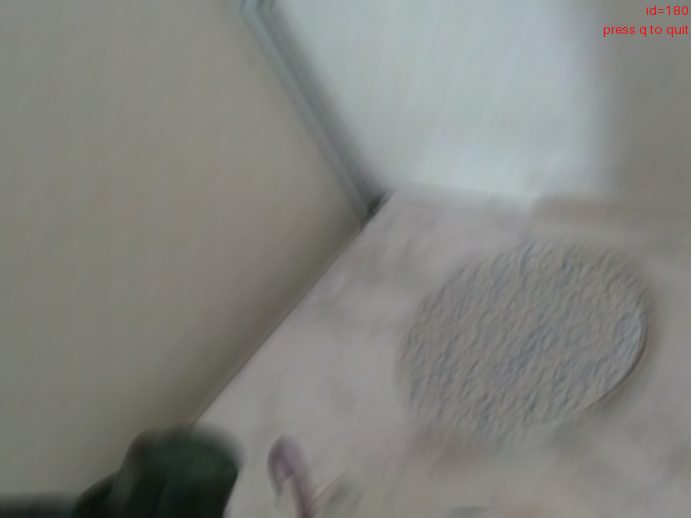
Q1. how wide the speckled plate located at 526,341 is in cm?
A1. About 26 cm

